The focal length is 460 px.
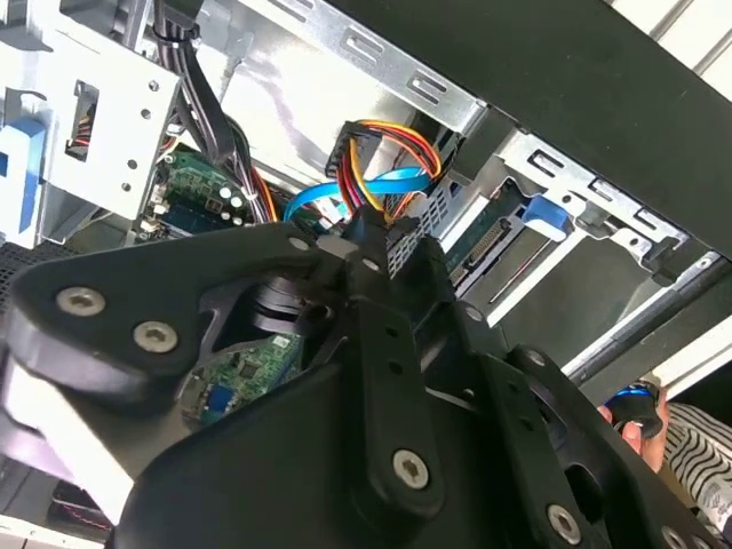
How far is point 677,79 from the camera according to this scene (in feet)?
0.411

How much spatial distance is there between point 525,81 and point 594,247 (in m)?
0.150

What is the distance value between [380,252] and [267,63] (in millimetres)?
215

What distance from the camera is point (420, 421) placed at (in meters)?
0.072

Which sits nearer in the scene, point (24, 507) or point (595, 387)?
point (595, 387)

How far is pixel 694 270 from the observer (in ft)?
0.564

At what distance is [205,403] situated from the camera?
44.4 cm

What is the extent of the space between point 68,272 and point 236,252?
1.28 inches

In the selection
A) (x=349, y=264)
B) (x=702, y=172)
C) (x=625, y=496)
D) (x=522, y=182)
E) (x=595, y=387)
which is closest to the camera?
(x=625, y=496)

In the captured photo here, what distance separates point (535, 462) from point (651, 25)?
12.16 inches

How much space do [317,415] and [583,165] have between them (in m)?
0.117

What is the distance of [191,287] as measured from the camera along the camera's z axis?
0.082m

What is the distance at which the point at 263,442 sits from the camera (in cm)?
6.5

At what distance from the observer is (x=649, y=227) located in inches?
6.27

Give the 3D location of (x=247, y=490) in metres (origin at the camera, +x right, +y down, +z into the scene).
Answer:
(-0.015, 0.028, 0.058)

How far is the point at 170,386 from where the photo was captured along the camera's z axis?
0.066 metres

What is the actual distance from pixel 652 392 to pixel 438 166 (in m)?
0.360

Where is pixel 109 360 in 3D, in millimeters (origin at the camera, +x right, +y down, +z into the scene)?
(-35, 12, 62)

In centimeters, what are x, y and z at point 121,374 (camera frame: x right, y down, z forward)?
(-3.3, 1.4, 6.2)

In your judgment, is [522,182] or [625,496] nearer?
[625,496]

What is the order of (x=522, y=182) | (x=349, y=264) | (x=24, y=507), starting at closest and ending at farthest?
(x=349, y=264) → (x=522, y=182) → (x=24, y=507)

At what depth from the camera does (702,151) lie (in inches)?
5.41

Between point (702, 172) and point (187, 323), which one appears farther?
point (702, 172)
